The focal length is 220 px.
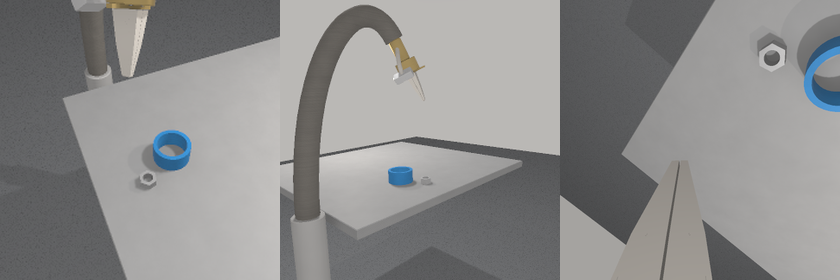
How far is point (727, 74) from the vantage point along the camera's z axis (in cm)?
41.9

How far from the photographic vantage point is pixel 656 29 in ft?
4.382

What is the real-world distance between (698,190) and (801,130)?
36.5 cm

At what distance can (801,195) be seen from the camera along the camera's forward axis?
525mm

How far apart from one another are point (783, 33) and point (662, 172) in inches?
19.92

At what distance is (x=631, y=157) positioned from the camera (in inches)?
28.48

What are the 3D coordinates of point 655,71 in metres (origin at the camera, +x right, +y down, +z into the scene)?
(-0.303, -0.473, 1.517)

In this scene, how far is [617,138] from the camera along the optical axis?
2.173 metres

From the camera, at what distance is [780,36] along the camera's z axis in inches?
13.69

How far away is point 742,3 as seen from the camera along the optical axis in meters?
0.340

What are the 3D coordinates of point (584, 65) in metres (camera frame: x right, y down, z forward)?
(-0.921, -0.598, 1.758)

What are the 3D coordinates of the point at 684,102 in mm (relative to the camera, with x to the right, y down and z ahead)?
(-37, -85, 499)

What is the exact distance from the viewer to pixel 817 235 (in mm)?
585

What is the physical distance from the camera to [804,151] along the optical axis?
1.480 ft
